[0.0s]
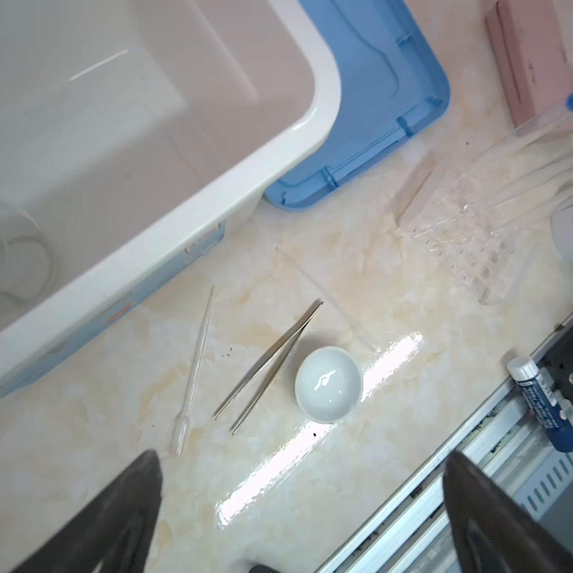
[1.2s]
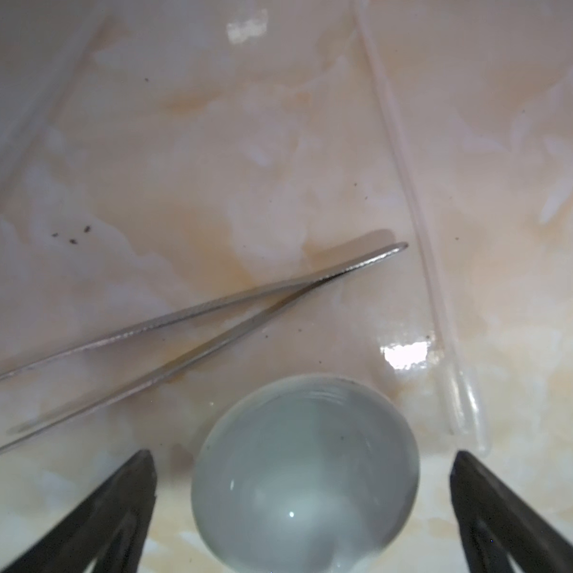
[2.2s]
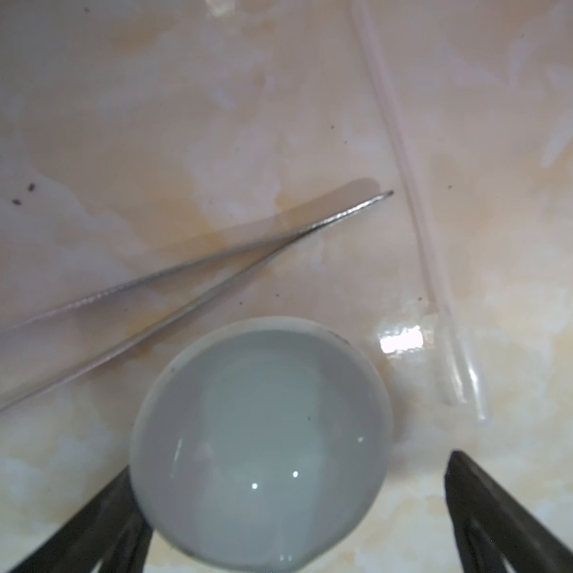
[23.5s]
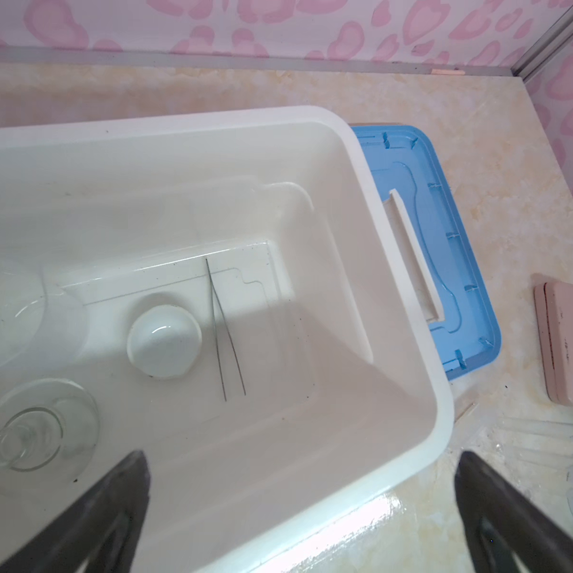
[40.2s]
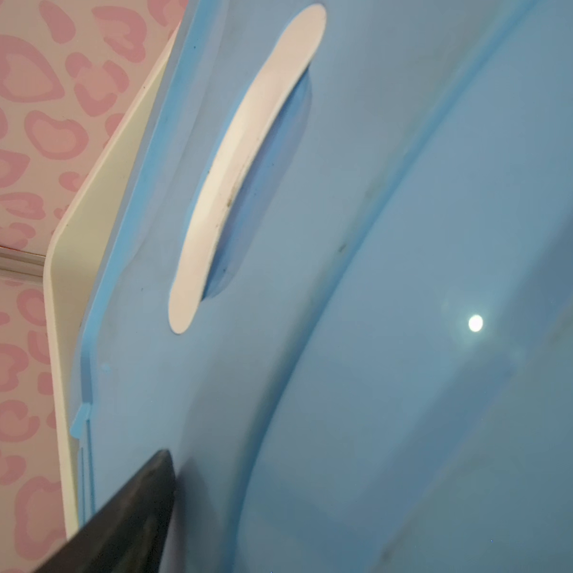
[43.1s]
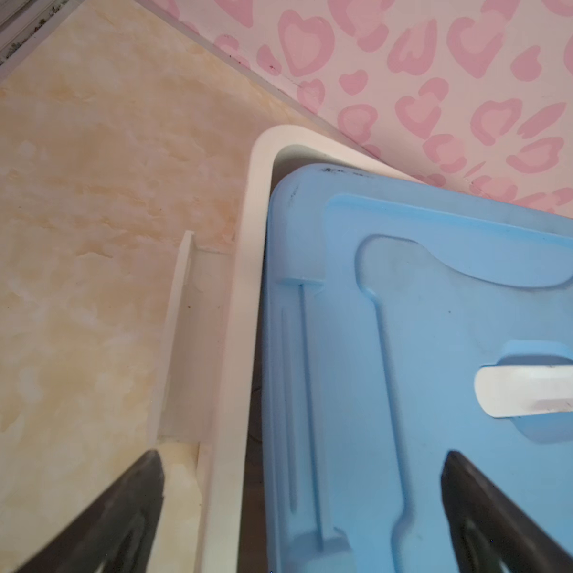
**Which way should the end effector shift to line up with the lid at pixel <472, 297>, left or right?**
Looks like right.

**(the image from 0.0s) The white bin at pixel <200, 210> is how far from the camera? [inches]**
Roughly 5.2 inches from the viewpoint.

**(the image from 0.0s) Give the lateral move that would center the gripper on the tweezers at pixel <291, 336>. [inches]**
It comes to 0.2 inches to the left.

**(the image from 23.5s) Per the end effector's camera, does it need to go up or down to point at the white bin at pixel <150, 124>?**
Head up to aim at the white bin at pixel <150, 124>.

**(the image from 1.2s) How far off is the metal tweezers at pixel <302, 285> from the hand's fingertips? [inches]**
roughly 2.1 inches

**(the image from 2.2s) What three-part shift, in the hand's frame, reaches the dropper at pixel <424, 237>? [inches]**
It's 1.6 inches to the right, 2.2 inches up and 1.3 inches forward.

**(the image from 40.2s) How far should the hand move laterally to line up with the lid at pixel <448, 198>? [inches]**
Close to 1.0 inches to the right.

